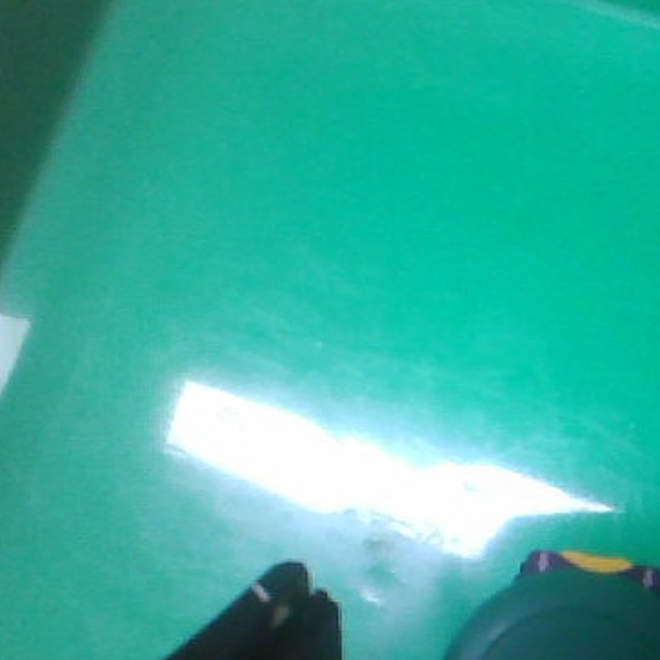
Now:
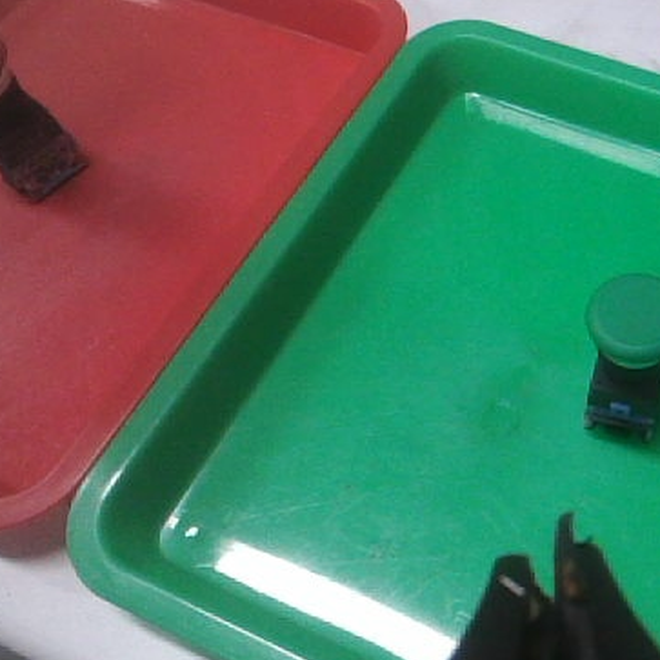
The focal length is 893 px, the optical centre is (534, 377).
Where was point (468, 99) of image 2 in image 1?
out of view
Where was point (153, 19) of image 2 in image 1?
out of view
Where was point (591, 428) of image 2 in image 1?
out of view
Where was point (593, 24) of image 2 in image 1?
out of view
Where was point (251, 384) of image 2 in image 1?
out of view
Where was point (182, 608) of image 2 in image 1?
out of view
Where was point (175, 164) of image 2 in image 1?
out of view
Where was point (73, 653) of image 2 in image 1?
out of view
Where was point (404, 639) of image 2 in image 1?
out of view
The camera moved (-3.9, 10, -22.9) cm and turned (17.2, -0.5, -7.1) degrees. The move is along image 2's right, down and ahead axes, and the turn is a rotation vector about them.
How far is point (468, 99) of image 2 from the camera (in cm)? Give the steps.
Same point in image 1: out of view, so can't triangulate
Depth ~ 48.2 cm
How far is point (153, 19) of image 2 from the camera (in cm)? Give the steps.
Same point in image 1: out of view, so can't triangulate
Depth ~ 51.4 cm
